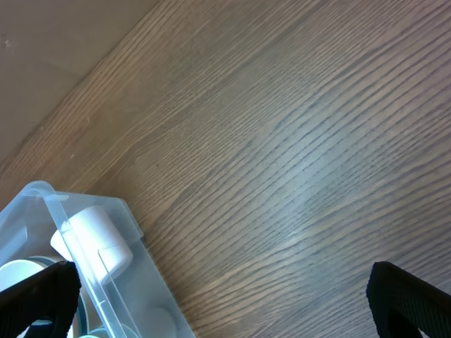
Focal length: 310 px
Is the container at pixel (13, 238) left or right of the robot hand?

left

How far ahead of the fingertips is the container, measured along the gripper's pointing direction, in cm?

24.0 cm

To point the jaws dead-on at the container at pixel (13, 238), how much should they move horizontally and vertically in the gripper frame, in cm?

26.4 cm left, 17.2 cm down

